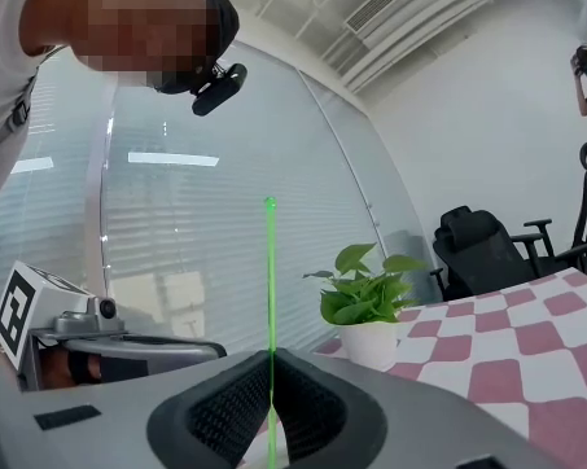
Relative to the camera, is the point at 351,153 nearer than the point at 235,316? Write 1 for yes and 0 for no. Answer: 0
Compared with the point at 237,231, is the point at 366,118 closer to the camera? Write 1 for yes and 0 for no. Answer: 0
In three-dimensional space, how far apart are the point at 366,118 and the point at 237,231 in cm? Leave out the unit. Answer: 202.6
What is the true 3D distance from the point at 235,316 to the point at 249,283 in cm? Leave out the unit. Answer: 8.8
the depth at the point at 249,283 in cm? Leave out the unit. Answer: 45.8
